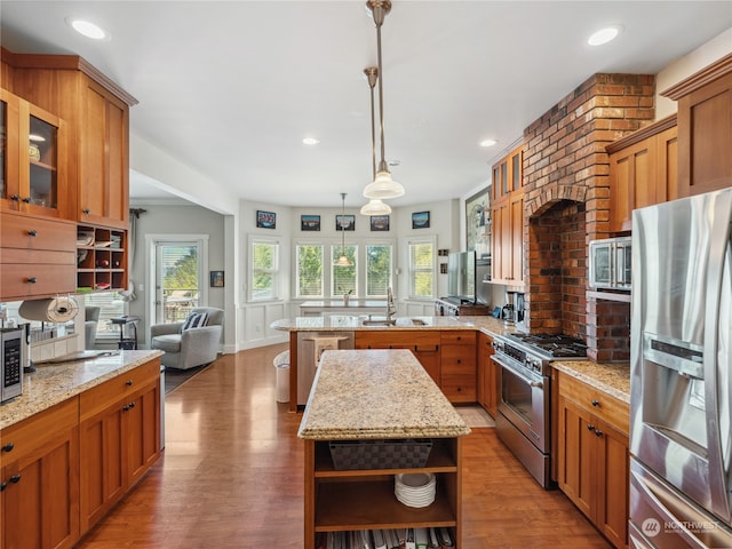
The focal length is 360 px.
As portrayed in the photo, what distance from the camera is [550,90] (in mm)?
2615

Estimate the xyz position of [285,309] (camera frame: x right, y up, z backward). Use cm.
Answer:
(-166, -72, -744)

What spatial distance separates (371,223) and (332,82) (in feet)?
16.7

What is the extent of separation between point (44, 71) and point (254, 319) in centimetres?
514

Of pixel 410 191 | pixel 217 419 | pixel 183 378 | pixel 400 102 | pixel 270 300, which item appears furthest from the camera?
pixel 270 300

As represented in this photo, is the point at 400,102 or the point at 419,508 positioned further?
the point at 400,102

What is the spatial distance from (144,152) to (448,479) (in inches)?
154

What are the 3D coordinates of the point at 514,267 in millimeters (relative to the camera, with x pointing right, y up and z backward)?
(1484, 75, -3625)

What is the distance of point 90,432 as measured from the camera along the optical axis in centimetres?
194

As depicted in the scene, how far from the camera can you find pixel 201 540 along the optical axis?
1.99 metres

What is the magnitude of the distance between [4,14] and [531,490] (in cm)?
407

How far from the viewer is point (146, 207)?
21.6 feet

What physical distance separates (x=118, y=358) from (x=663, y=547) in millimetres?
3039

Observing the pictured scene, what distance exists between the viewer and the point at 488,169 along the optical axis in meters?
4.71

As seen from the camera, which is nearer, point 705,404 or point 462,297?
point 705,404

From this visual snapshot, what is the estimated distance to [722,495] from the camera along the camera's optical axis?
119 centimetres

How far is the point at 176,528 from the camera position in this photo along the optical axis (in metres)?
2.09

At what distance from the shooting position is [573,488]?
219 cm

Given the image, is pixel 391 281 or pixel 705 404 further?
pixel 391 281

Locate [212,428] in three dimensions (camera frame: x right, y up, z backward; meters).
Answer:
(-1.45, -1.45, -3.41)

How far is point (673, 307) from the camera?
1.38 metres

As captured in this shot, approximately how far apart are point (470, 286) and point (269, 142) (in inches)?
125

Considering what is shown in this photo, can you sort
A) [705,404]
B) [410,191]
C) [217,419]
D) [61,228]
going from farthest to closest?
[410,191], [217,419], [61,228], [705,404]
